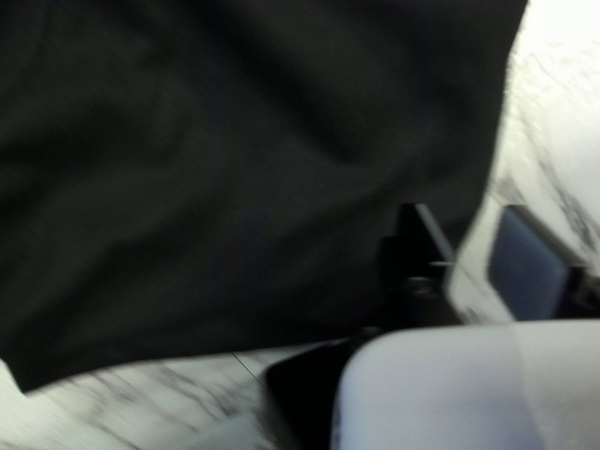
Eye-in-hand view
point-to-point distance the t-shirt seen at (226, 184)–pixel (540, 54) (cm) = 15.2
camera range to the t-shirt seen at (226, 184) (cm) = 21.1
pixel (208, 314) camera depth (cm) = 25.0
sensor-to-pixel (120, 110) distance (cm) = 18.7
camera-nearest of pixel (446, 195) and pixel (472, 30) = pixel (472, 30)
